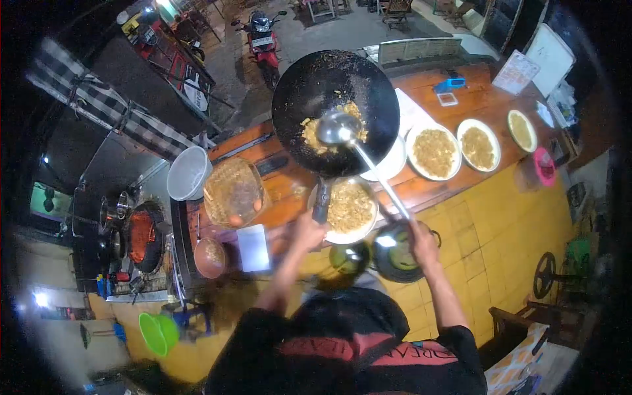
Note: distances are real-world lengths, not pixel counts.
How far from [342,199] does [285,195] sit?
198 mm

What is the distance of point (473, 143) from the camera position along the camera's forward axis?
571mm

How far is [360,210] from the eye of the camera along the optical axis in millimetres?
614

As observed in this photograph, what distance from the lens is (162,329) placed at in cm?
78.9

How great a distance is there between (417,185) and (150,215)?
139.3 centimetres

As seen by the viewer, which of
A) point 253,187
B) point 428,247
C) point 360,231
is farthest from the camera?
point 253,187

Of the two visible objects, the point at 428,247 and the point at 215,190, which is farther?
the point at 215,190

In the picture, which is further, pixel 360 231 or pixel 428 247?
pixel 360 231

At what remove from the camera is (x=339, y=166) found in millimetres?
582

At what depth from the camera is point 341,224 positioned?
0.610m

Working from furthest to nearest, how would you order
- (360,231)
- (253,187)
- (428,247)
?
(253,187) > (360,231) > (428,247)

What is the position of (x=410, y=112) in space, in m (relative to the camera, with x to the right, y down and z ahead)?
(0.378, -0.316, 0.668)

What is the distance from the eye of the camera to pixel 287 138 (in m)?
0.512

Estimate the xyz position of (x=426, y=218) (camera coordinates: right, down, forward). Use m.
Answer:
(0.791, 0.161, 1.230)

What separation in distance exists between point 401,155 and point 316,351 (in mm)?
603

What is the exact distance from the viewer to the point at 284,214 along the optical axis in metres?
0.671

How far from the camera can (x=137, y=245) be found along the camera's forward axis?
0.935m

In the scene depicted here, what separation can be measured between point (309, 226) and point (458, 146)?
60.5 cm

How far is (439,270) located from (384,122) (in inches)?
17.29

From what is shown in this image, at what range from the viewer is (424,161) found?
600mm

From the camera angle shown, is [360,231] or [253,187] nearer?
[360,231]

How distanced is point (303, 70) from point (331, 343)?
61.1 centimetres

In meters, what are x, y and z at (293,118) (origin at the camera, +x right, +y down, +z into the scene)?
(-0.050, -0.211, 0.532)
